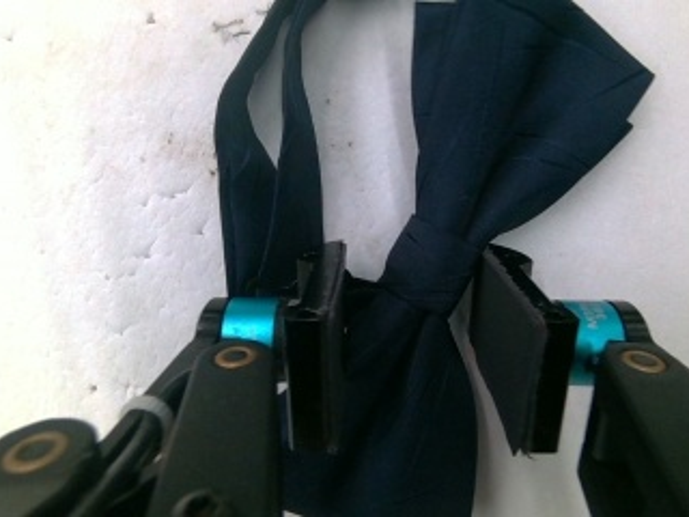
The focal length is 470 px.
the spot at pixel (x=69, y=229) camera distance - 122 millimetres
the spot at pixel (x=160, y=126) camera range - 119 millimetres
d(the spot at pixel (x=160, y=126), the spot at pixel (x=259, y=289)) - 55 millimetres
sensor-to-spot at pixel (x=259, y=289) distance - 95 millimetres
